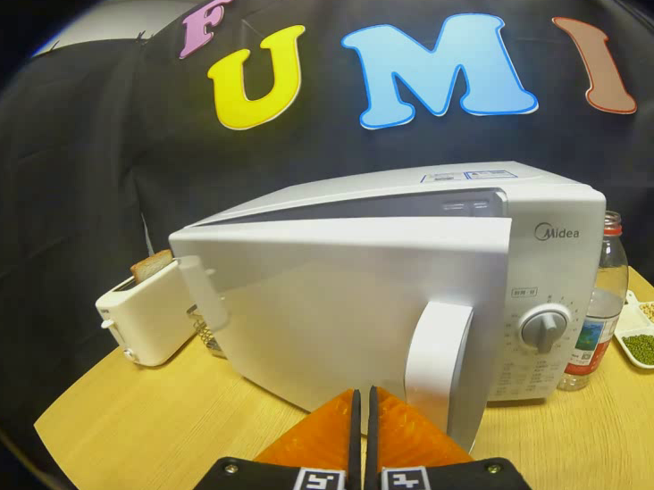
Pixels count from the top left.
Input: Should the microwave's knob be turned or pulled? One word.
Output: Turned
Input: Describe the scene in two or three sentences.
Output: A white appliance with its door ajar stands on a light wooden table, with a white toaster to its left and a plastic bottle to its right. Behind them is a dark cloth backdrop with colourful letters on it. Gripper fingers with orange pads reach in from the bottom of the view.
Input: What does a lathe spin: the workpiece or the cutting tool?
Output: The workpiece
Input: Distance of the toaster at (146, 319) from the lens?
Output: That's 44.1cm.
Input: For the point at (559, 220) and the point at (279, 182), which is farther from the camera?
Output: I'd go with the point at (279, 182).
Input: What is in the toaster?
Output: A slice of bread is sticking out of the toaster.
